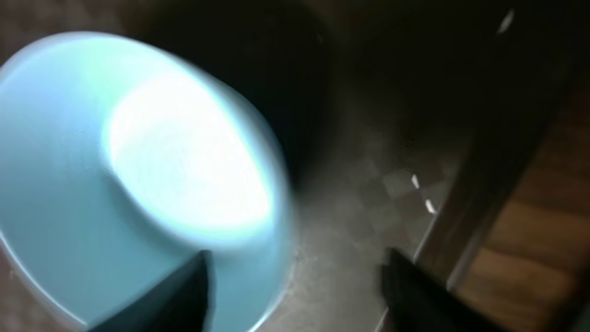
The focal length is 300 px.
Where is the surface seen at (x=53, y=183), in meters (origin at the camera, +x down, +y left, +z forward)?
(0.008, 0.099, 0.122)

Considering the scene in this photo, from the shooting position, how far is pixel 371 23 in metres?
0.12

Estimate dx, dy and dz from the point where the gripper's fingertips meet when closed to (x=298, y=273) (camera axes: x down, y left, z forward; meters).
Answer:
(0.021, -0.003, 0.058)

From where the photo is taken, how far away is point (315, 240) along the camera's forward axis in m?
0.15

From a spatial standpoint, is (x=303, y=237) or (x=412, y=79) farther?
(x=303, y=237)

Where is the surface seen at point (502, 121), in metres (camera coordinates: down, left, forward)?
(-0.018, -0.086, 0.120)

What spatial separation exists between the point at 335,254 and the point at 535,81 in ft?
0.36

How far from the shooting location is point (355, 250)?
14.5 cm

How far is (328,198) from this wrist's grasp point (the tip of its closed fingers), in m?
0.05

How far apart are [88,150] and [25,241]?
0.04m

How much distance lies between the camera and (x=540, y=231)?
0.13m

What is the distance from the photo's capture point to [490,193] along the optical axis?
12.8 centimetres

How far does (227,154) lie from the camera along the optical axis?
131 millimetres

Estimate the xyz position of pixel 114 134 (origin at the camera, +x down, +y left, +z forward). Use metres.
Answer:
(-0.013, 0.078, 0.132)

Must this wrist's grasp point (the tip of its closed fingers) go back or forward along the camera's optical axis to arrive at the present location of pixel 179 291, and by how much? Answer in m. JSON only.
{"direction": "back", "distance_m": 0.027}

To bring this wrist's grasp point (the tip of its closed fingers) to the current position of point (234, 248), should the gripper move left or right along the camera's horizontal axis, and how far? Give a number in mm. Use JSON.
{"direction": "left", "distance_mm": 27}

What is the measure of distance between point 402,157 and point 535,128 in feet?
0.17

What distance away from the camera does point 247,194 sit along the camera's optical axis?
0.14 metres

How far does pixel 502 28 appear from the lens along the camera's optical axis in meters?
0.11

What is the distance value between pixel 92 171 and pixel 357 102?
12.0 cm

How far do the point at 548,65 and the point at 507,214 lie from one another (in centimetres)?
6.2

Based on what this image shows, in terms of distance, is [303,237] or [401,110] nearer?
[401,110]

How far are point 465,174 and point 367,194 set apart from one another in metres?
0.04

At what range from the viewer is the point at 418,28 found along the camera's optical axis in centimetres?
11.8
